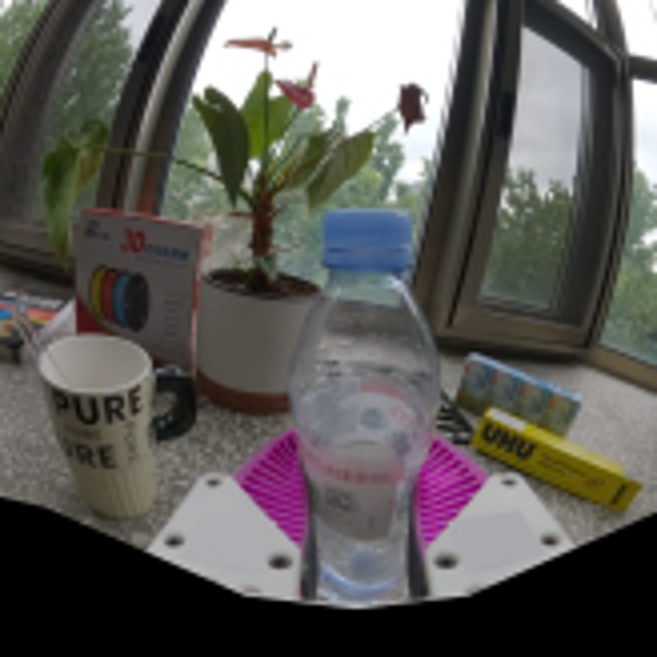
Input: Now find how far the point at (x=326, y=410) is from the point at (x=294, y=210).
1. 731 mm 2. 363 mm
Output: 1.
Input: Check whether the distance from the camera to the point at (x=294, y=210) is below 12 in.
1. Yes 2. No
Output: 2.
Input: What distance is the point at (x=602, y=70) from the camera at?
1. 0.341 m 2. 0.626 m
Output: 2.
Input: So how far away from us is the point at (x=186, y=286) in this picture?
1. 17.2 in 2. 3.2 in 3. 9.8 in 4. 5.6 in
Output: 1.
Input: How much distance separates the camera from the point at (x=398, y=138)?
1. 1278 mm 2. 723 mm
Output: 2.
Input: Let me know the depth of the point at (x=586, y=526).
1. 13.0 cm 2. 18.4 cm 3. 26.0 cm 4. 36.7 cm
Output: 3.
